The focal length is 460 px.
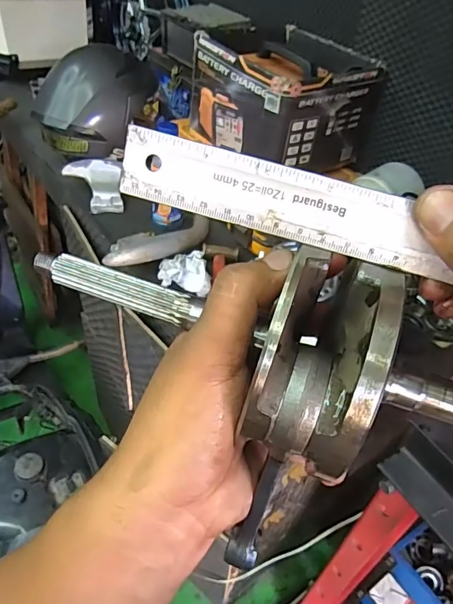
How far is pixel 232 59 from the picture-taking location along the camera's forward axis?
0.843 metres

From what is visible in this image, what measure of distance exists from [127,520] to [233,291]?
105mm

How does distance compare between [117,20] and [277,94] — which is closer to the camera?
[277,94]

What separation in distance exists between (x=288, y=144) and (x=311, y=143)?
0.051 meters

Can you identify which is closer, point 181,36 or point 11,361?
point 181,36

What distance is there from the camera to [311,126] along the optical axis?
0.846 metres

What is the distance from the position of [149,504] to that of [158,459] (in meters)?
0.022

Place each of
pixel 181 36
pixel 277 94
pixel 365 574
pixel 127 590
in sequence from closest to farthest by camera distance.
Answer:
pixel 127 590 → pixel 277 94 → pixel 365 574 → pixel 181 36

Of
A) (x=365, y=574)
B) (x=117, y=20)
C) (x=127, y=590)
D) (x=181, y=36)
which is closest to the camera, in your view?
(x=127, y=590)

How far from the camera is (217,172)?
18.6 centimetres

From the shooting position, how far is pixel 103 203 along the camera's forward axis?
40.46 inches

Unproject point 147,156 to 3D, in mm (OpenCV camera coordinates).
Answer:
(-32, -60, 189)

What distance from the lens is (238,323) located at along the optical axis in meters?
0.190

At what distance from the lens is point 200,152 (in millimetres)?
184

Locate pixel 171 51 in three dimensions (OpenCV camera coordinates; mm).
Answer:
(-141, -638, 1181)

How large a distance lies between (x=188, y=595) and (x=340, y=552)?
2.046 ft

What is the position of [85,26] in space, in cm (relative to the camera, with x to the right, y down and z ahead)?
(-44.0, -85.9, 144.3)

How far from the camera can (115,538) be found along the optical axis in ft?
0.642

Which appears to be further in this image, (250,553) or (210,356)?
(250,553)

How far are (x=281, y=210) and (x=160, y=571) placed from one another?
0.168 metres

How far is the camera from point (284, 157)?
0.857 m

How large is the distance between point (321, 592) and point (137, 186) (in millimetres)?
1095

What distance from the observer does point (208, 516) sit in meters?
0.202
